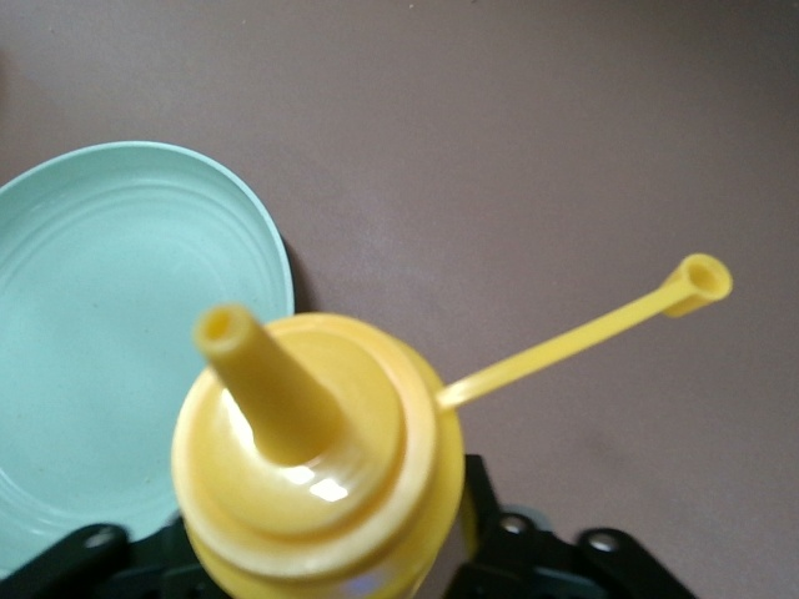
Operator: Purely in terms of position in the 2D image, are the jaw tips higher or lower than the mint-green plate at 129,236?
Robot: In the 2D image, the jaw tips appear lower than the mint-green plate at 129,236.
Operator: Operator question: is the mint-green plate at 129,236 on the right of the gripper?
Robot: no
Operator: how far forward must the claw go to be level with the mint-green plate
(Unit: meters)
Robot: Close to 0.097 meters.
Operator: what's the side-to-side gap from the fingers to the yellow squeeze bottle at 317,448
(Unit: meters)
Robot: Roughly 0.005 meters to the left for the yellow squeeze bottle at 317,448.
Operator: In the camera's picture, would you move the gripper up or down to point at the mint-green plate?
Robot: Head up to aim at the mint-green plate.
